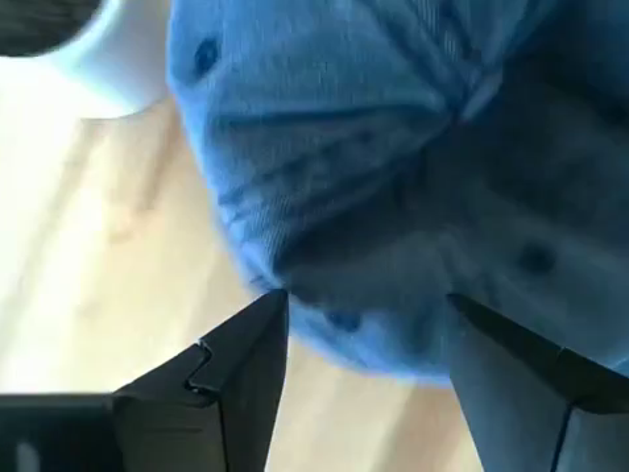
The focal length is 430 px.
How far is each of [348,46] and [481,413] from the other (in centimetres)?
10.1

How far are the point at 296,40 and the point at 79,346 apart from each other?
0.679 ft

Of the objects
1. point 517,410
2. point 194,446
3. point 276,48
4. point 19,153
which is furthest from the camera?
point 19,153

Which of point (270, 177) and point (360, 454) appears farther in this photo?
point (360, 454)

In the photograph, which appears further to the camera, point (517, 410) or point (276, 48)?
point (276, 48)

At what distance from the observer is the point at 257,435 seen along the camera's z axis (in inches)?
3.00

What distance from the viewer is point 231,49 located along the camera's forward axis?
0.126 m

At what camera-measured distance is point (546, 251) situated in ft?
0.441

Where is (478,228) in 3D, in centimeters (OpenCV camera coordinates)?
(5.4, -0.2, 13.7)

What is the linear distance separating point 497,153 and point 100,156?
0.202 m

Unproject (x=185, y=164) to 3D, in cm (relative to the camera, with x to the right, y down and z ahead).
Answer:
(-7.0, -3.9, 23.8)

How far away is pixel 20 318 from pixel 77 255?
0.152 ft

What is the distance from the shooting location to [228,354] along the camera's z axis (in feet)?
0.233

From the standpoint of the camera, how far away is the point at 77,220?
0.238m

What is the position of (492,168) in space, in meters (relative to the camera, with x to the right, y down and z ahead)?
(0.062, -0.024, 0.145)

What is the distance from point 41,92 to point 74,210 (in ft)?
0.205

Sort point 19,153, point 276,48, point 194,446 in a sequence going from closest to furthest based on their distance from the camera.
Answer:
point 194,446
point 276,48
point 19,153

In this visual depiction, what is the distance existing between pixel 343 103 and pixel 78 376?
214 millimetres

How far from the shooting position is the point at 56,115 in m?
0.236

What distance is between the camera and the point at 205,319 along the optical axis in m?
0.242

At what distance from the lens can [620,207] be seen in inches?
5.66

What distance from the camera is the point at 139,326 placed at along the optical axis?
0.790ft

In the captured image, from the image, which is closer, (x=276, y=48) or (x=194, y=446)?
(x=194, y=446)
